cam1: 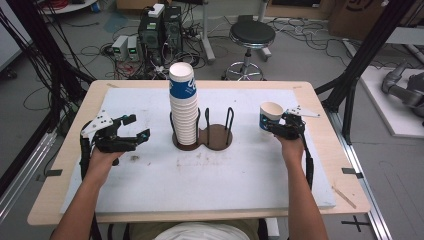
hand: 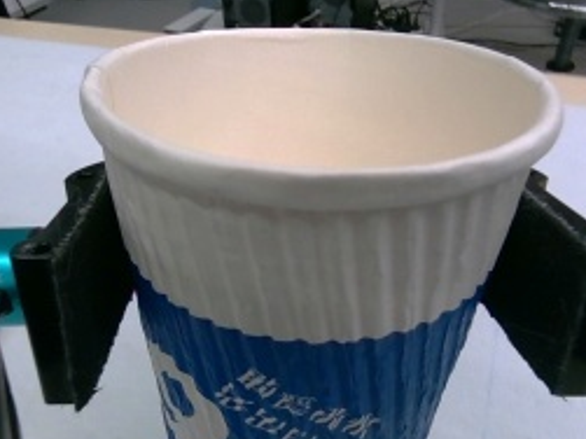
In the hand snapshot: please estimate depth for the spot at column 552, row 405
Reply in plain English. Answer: The camera depth at the spot at column 552, row 405 is 16.0 centimeters.
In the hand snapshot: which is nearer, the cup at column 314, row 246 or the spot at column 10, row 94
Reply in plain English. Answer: In the depth comparison of the cup at column 314, row 246 and the spot at column 10, row 94, the closer one is the cup at column 314, row 246.
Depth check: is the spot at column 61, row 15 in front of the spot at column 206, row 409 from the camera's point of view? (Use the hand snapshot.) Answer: No
